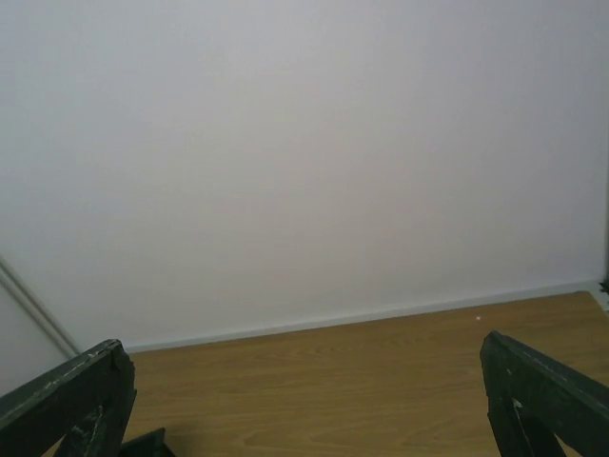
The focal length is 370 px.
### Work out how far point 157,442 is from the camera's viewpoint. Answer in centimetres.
Roughly 53.0cm

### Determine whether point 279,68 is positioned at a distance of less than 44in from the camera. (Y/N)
Y

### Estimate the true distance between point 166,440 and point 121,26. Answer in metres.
Roughly 0.654m

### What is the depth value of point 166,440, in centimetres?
Roughly 62.5cm

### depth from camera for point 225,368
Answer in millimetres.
Roughly 723mm

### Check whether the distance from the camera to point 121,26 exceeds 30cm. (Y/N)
Y

